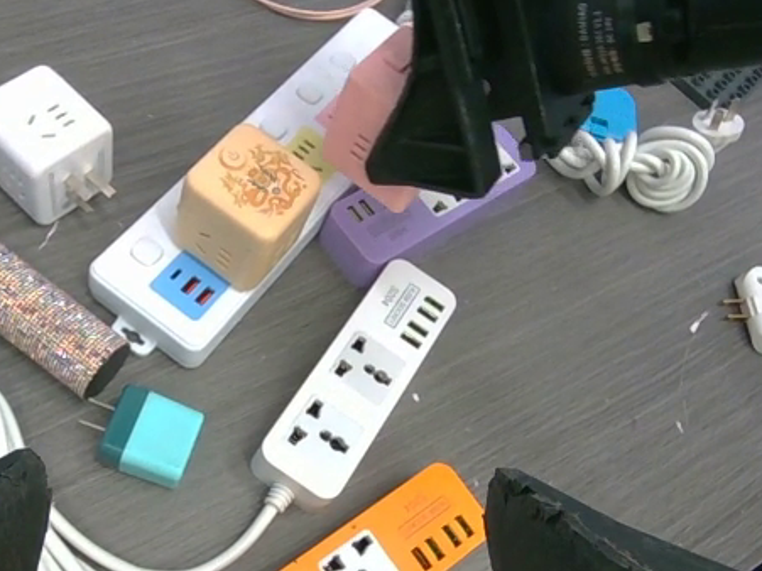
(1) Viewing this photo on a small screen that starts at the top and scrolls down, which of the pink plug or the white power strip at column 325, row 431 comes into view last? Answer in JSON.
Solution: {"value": "the white power strip"}
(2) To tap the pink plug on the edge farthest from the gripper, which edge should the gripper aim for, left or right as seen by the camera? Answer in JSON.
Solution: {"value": "right"}
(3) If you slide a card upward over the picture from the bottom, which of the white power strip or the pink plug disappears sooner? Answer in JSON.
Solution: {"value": "the white power strip"}
